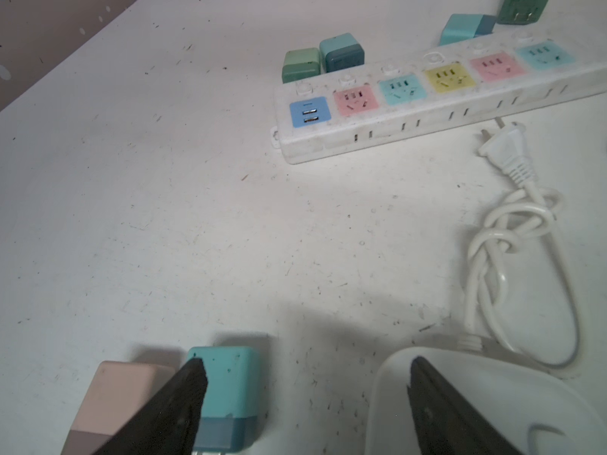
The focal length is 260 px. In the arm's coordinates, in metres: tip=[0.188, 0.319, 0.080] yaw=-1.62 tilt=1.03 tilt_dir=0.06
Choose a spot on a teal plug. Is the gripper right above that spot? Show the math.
Teal plug: at (225, 378)
Going straight down, the gripper lands at: (326, 377)
Error right in the image ≈ -0.053 m
Error up in the image ≈ -0.001 m
Image right, in the arm's axes = (cos(yaw), sin(yaw)) = (cos(-1.62), sin(-1.62)) = (-0.049, -0.999)
Image up, in the arm's axes = (-sin(yaw), cos(yaw)) = (0.999, -0.049)
Move = error right × image right + error up × image up = -0.053 × (-0.049, -0.999) + (-0.001) × (0.999, -0.049) = (0.002, 0.053) m
Target = tip + move = (0.188, 0.319) + (0.002, 0.053) = (0.190, 0.372) m
Length of the move = √(0.002² + 0.053²) = 0.053 m
Lined up (within 0.02 m)? 0.053 ≥ 0.02, so no
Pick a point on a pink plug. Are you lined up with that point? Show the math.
Pink plug: at (121, 397)
Going straight down, the gripper lands at: (326, 377)
Error right in the image ≈ -0.114 m
Error up in the image ≈ -0.009 m
Image right, in the arm's axes = (cos(yaw), sin(yaw)) = (cos(-1.62), sin(-1.62)) = (-0.049, -0.999)
Image up, in the arm's axes = (-sin(yaw), cos(yaw)) = (0.999, -0.049)
Move = error right × image right + error up × image up = -0.114 × (-0.049, -0.999) + (-0.009) × (0.999, -0.049) = (-0.003, 0.114) m
Target = tip + move = (0.188, 0.319) + (-0.003, 0.114) = (0.185, 0.433) m
Length of the move = √((-0.003)² + 0.114²) = 0.114 m
Lined up (within 0.02 m)? 0.114 ≥ 0.02, so no
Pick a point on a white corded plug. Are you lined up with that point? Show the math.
White corded plug: at (504, 148)
Going straight down, the gripper lands at: (326, 377)
Error right in the image ≈ 0.143 m
Error up in the image ≈ 0.138 m
Image right, in the arm's axes = (cos(yaw), sin(yaw)) = (cos(-1.62), sin(-1.62)) = (-0.049, -0.999)
Image up, in the arm's axes = (-sin(yaw), cos(yaw)) = (0.999, -0.049)
Move = error right × image right + error up × image up = 0.143 × (-0.049, -0.999) + 0.138 × (0.999, -0.049) = (0.131, -0.150) m
Target = tip + move = (0.188, 0.319) + (0.131, -0.150) = (0.319, 0.169) m
Length of the move = √(0.131² + (-0.150)²) = 0.199 m
Lined up (within 0.02 m)? 0.199 ≥ 0.02, so no
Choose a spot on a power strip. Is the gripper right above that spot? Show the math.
Power strip: at (436, 99)
Going straight down, the gripper lands at: (326, 377)
Error right in the image ≈ 0.104 m
Error up in the image ≈ 0.187 m
Image right, in the arm's axes = (cos(yaw), sin(yaw)) = (cos(-1.62), sin(-1.62)) = (-0.049, -0.999)
Image up, in the arm's axes = (-sin(yaw), cos(yaw)) = (0.999, -0.049)
Move = error right × image right + error up × image up = 0.104 × (-0.049, -0.999) + 0.187 × (0.999, -0.049) = (0.182, -0.113) m
Target = tip + move = (0.188, 0.319) + (0.182, -0.113) = (0.370, 0.206) m
Length of the move = √(0.182² + (-0.113)²) = 0.214 m
Lined up (within 0.02 m)? 0.214 ≥ 0.02, so no
